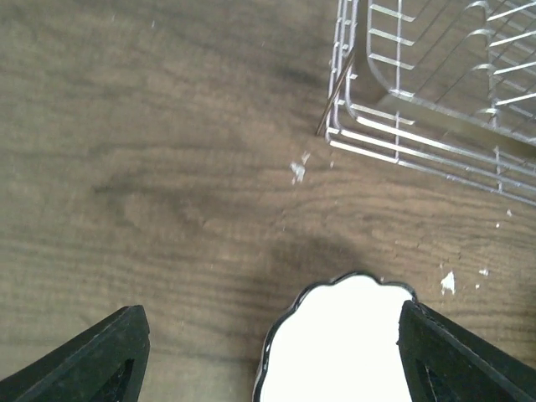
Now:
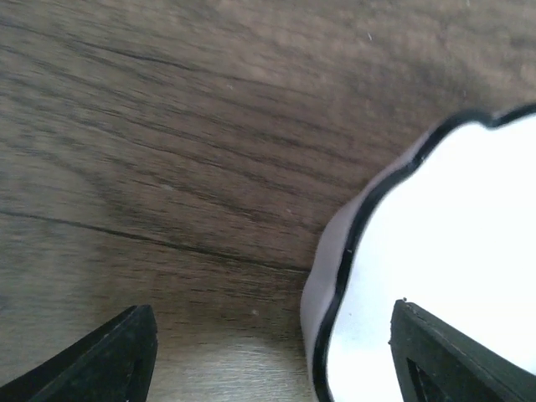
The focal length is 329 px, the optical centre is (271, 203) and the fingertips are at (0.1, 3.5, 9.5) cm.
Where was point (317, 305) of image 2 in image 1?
[255, 380]
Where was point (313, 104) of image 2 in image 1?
[255, 269]
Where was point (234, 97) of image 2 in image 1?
[214, 271]
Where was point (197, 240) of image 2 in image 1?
[196, 351]
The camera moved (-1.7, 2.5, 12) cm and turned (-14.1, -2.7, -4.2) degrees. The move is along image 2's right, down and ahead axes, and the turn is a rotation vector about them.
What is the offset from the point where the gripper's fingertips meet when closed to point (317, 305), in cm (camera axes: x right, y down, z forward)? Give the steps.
Same point in image 1: (255, 380)
Lens distortion: small
With the camera's turn undone = (255, 380) rotated by (14.1, 2.7, 4.2) degrees = (262, 285)
Disparity in x = 262 - 317 = -55 px
Pixels from centre = 262 - 271 = -9 px
Depth = (focal length * move right - pixels from centre * move ahead) / disparity = (329 * (-1.7) - (-9) * 12) / (-55) = (-559.3 - (-108)) / (-55) = -451.3 / (-55) = 8.2 cm
Right of the camera = (x - centre x) * depth / focal length = (317 - 271) * 8.2 / 329 = 1.1 cm
Down from the camera = (y - centre y) * depth / focal length = (305 - 203) * 8.2 / 329 = 2.5 cm
Offset = (right, down, depth) - fingertips = (1.1, 2.5, 8.2) - (0.1, 3.5, 9.5) = (1.0, -1.0, -1.3) cm
If I closed now, would that point be between the fingertips? maybe
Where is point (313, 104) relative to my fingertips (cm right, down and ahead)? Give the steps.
Same point in image 1: (255, 269)
Lens distortion: small
With the camera's turn undone = (255, 269) rotated by (14.1, 2.7, 4.2) degrees = (269, 186)
Disparity in y = 186 - 104 = 82 px
Pixels from centre = 186 - 203 = -17 px
Depth = (focal length * move down - pixels from centre * move ahead) / disparity = (329 * 2.5 - (-17) * 12) / 82 = (822.5 - (-204)) / 82 = 1026.5 / 82 = 12.5 cm
Right of the camera = (x - centre x) * depth / focal length = (313 - 271) * 12.5 / 329 = 1.6 cm
Down from the camera = (y - centre y) * depth / focal length = (104 - 203) * 12.5 / 329 = -3.8 cm
Offset = (right, down, depth) - fingertips = (1.6, -3.8, 12.5) - (0.1, 3.5, 9.5) = (1.5, -7.3, 3.0) cm
If I closed now, would that point be between the fingertips? no
